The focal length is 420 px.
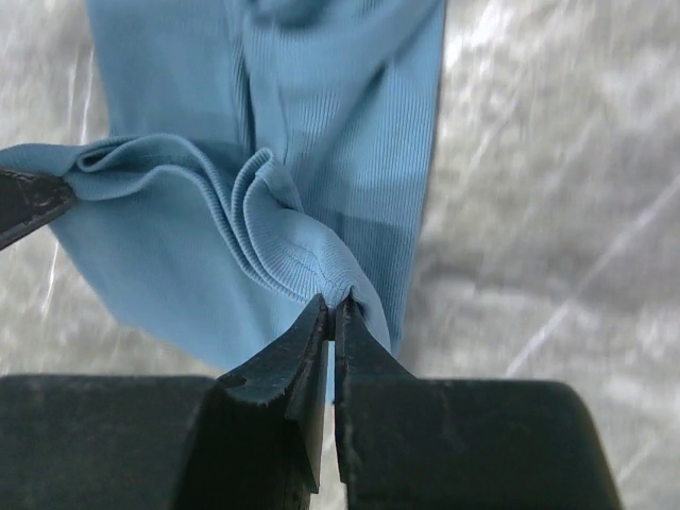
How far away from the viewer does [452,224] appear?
0.667 feet

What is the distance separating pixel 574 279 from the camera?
0.194 meters

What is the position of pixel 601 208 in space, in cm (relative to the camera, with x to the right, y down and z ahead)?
(11.2, -1.9, 18.2)

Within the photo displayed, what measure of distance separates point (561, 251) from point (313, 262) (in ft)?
0.388

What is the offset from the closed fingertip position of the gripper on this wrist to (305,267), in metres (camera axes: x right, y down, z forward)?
(-0.010, -0.013, 0.005)

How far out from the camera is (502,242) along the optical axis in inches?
7.83

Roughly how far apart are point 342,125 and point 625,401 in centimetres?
19.2

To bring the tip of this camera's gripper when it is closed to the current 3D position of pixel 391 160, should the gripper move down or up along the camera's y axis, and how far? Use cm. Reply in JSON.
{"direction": "up", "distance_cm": 6.2}

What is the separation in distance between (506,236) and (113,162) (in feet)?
0.605

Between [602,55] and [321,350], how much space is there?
0.542 feet

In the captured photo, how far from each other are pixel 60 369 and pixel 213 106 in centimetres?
25.3

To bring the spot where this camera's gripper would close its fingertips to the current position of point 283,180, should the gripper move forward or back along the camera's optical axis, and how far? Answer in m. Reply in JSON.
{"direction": "forward", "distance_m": 0.020}

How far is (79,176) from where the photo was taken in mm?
189

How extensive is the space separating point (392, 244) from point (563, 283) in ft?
0.271

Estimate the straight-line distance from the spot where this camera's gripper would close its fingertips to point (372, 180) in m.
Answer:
0.076

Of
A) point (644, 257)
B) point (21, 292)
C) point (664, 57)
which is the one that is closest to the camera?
point (664, 57)

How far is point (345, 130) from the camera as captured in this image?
0.197 meters

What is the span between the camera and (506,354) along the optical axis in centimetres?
21.4

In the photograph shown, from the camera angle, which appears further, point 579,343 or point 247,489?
point 579,343

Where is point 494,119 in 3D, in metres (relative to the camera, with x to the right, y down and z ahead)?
(0.065, -0.059, 0.184)

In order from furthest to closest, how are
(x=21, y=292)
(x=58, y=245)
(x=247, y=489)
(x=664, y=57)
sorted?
1. (x=21, y=292)
2. (x=58, y=245)
3. (x=664, y=57)
4. (x=247, y=489)

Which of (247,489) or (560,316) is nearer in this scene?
(247,489)

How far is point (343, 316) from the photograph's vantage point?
11.9cm

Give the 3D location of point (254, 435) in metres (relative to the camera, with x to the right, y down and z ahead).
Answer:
(-0.011, 0.021, 0.047)

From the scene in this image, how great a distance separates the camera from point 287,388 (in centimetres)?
7.0

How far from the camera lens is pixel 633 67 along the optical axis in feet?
0.540
